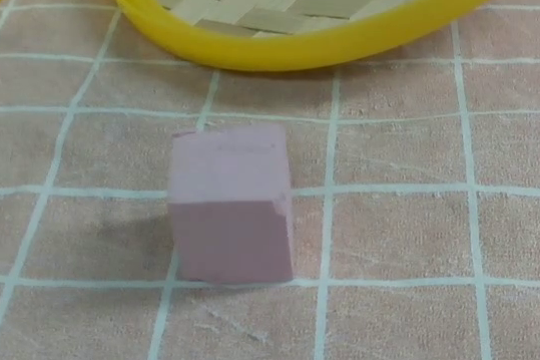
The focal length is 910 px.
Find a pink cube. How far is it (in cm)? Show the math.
Pixel: (228, 166)
Opposite edges: (225, 128), (234, 282)
Size in pixels = sqrt((234 - 225)^2 + (282 - 128)^2) = 154 px
True size ≈ 4.8 cm
Distance from the camera = focal length * true size / size in pixels = 910 * 4.8 / 154 = 28.4 cm
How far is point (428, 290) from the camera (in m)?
0.280
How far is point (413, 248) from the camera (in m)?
0.293
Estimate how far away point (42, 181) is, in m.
0.321
